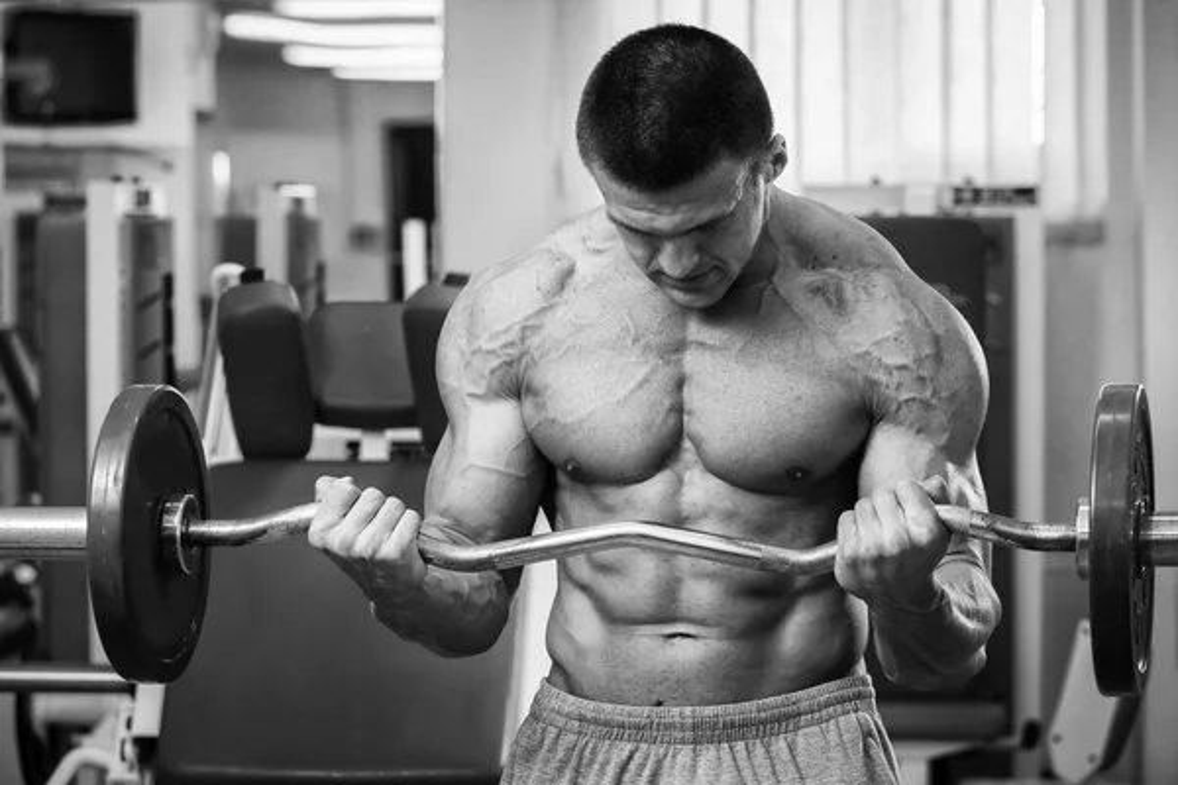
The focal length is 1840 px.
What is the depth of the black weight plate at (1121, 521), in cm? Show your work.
Edge pixels: (1121, 384), (1121, 696)
Actual size ≈ 28.8 cm
Apparent size = 696 − 384 = 312 px
Distance from the camera = focal length × actual size ÷ apparent size = 1840 × 28.8 ÷ 312 = 169.8 cm
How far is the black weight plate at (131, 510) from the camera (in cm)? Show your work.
Edge pixels: (148, 384), (146, 682)
Actual size ≈ 31.1 cm
Apparent size = √((148 − 146)² + (682 − 384)²) = 298 px
Distance from the camera = focal length × actual size ÷ apparent size = 1840 × 31.1 ÷ 298 = 192.0 cm
